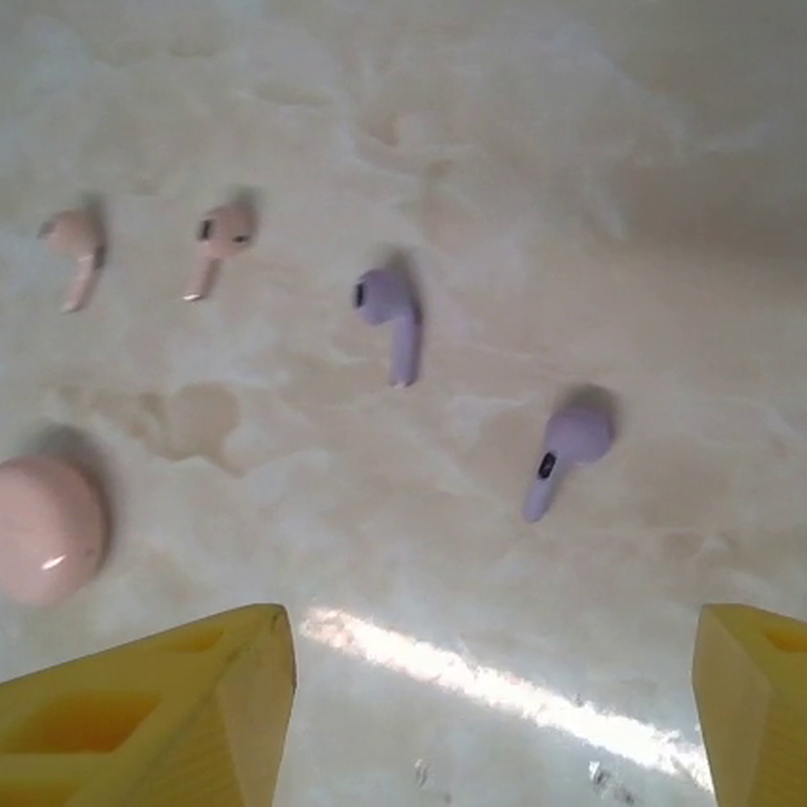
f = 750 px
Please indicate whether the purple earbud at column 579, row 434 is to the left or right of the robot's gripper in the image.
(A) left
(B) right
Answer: B
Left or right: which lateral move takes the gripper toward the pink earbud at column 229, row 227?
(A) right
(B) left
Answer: B
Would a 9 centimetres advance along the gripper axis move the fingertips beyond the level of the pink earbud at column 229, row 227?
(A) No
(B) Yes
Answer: A
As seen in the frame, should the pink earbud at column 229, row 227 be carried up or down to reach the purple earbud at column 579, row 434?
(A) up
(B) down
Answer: B
